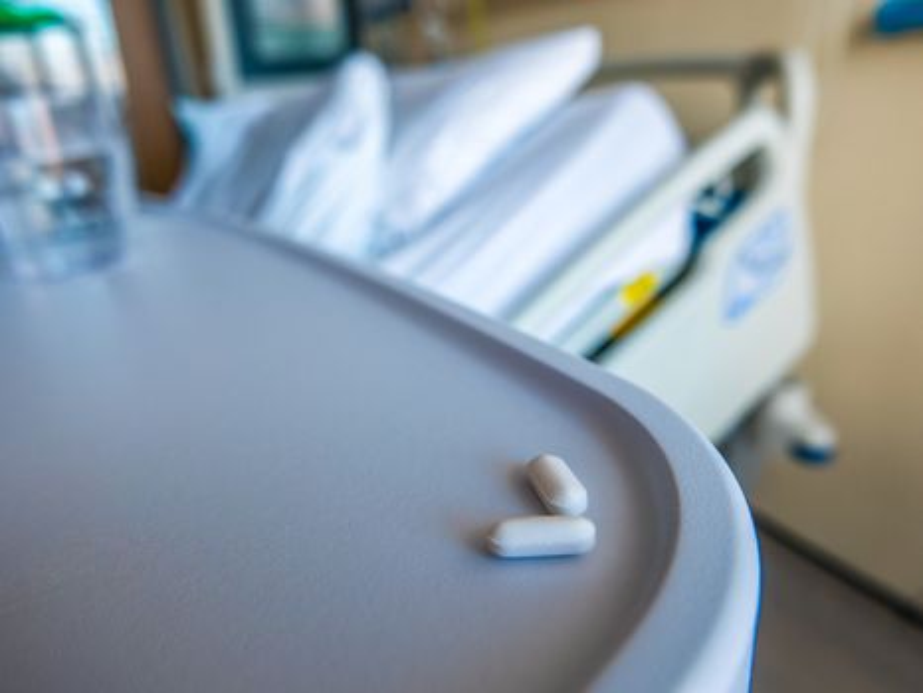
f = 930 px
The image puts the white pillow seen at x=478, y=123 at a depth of 1.63 metres.
